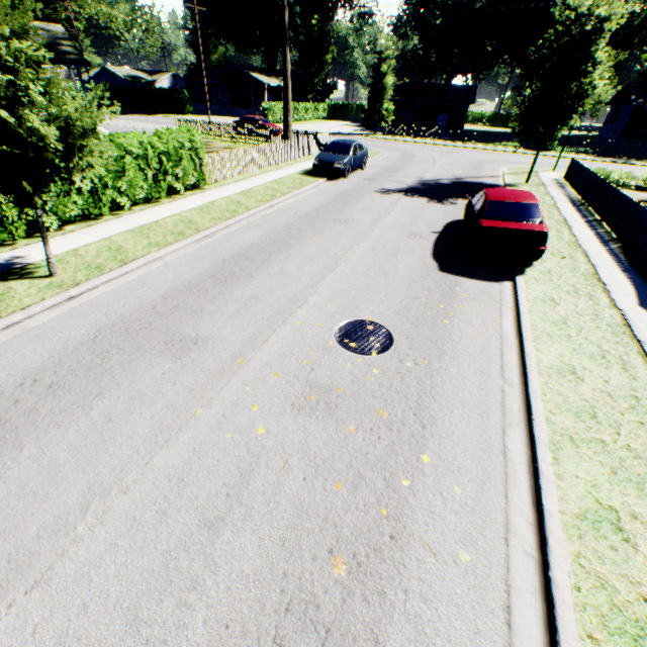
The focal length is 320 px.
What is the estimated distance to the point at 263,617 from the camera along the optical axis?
2842 millimetres

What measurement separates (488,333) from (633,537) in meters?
3.75

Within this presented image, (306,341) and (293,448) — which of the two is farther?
(306,341)

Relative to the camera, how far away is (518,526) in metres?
3.58

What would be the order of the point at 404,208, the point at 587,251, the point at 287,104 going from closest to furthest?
1. the point at 587,251
2. the point at 404,208
3. the point at 287,104

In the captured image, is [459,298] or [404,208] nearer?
[459,298]

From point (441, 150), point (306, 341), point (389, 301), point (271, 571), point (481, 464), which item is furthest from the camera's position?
point (441, 150)

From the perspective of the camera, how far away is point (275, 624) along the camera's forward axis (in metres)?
2.81

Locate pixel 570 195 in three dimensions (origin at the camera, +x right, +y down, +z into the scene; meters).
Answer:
(12.82, -6.63, 16.78)

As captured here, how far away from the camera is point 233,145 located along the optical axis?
1030 inches

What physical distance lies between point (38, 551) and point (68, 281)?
584cm

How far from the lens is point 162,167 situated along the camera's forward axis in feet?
40.7

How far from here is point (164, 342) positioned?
579 centimetres

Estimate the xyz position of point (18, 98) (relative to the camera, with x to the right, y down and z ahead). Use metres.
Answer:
(-5.62, -4.14, 5.96)

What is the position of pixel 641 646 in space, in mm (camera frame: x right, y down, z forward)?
(2685, 2728, 2732)

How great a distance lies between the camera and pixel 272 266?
850 cm

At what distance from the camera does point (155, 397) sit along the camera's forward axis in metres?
4.76

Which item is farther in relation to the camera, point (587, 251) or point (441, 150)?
point (441, 150)

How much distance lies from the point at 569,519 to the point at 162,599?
4.21 metres

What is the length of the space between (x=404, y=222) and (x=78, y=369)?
10.7 meters

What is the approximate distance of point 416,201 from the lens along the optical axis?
14.6 metres

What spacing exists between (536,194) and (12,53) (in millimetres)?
19673

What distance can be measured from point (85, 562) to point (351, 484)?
108 inches
